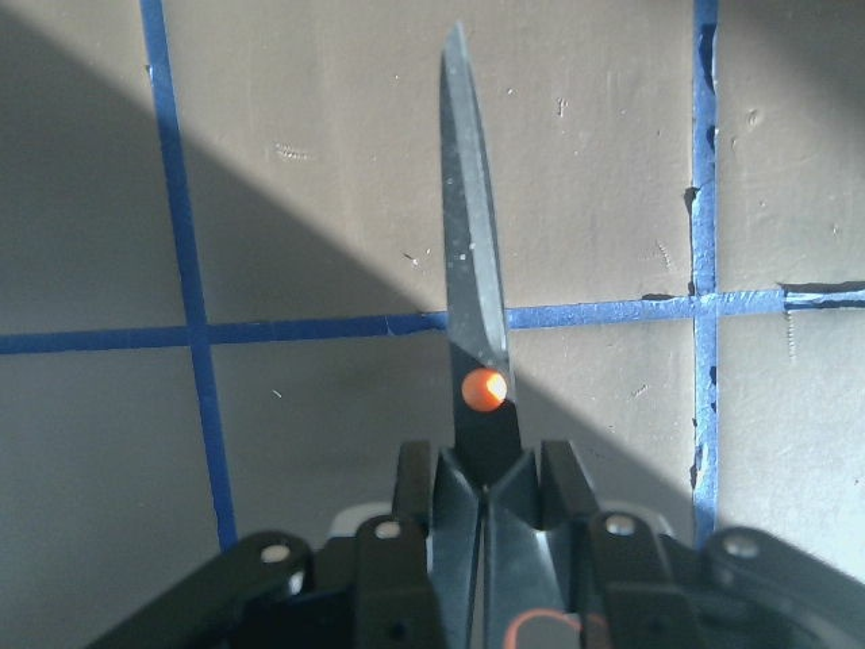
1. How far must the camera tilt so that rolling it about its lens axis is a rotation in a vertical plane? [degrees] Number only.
81
